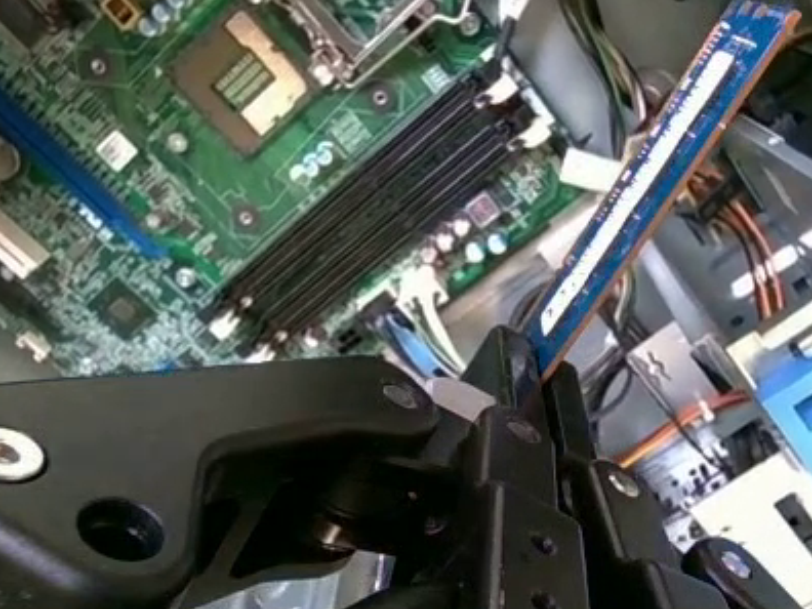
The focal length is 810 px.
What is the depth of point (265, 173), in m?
0.33
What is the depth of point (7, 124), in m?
0.31
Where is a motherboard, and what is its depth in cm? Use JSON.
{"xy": [187, 142], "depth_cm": 31.9}
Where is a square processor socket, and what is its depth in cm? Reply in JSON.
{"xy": [232, 72], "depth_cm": 30.9}
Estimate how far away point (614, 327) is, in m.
0.33
